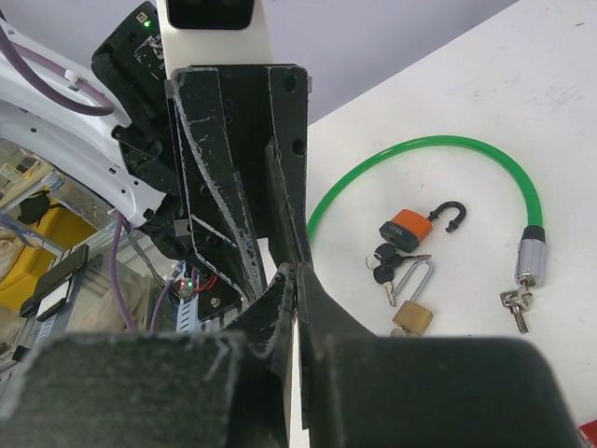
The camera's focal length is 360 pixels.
Between the spot at pixel 281,203 and the spot at pixel 3,118, what's closest to the camera?
The spot at pixel 281,203.

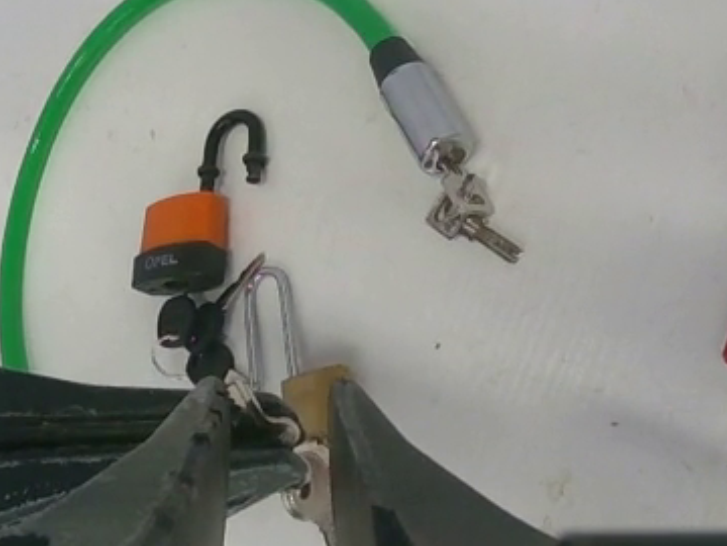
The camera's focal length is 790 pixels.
Between the spot at pixel 9,191 and the spot at pixel 473,326, what's closest to the camera?
The spot at pixel 473,326.

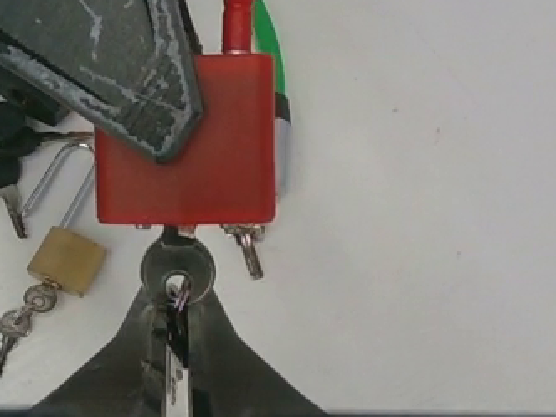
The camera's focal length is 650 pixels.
Between the spot at pixel 151,379 and the spot at pixel 375,367, what's closest to the camera?
The spot at pixel 151,379.

